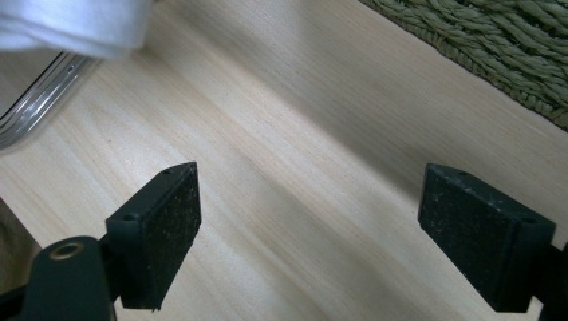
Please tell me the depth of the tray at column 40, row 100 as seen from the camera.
6.0in
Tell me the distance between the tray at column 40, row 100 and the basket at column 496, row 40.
8.2in
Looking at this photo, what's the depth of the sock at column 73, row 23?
3.1in
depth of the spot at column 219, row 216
5.1in
